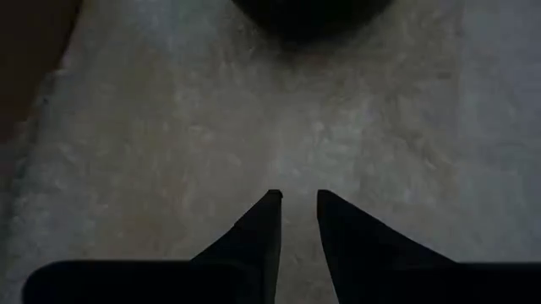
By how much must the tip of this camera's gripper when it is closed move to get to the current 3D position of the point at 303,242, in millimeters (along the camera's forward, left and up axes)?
(14, -4, -21)

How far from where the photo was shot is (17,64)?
0.156 metres

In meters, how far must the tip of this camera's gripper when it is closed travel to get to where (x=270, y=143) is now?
0.041

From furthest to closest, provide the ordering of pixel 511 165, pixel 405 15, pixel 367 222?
pixel 405 15 > pixel 511 165 > pixel 367 222

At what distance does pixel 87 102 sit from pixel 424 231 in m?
0.194

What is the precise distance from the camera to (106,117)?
6.21 inches

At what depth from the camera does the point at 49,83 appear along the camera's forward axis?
0.171 meters

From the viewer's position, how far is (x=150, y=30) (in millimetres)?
174

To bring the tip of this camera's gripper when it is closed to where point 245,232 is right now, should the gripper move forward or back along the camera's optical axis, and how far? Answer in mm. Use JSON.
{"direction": "back", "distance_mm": 40}

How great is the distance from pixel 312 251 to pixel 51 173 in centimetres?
14.8

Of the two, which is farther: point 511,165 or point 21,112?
point 21,112

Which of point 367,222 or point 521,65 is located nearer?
point 367,222

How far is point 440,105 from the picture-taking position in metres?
0.134

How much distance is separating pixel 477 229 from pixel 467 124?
1.92 inches

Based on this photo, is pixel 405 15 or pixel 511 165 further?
pixel 405 15

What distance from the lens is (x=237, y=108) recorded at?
149mm

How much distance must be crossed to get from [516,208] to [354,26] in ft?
0.388

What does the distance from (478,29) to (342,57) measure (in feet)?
0.238

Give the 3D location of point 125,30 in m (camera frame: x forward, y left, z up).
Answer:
(0.177, 0.096, 0.081)

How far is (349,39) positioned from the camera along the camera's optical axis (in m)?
0.152

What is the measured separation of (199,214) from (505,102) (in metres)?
0.157

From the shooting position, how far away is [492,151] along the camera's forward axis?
125 millimetres

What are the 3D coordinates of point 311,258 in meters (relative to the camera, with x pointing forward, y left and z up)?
(0.121, -0.017, -0.046)

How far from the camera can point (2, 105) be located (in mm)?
150

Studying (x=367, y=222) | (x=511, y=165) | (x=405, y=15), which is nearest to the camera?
(x=367, y=222)

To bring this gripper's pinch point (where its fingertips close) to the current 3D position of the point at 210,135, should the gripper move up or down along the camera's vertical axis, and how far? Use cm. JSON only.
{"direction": "up", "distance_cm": 2.9}

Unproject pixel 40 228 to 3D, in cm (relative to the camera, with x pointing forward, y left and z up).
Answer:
(14.2, 12.2, -3.9)
